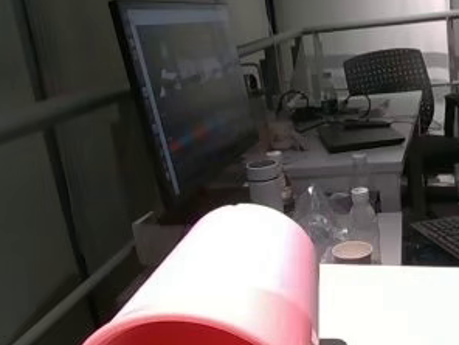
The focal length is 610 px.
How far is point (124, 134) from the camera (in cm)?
140.8
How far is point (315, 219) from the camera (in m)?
1.23
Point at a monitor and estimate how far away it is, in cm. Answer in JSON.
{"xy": [179, 50], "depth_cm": 124.1}
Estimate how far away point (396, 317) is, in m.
0.67
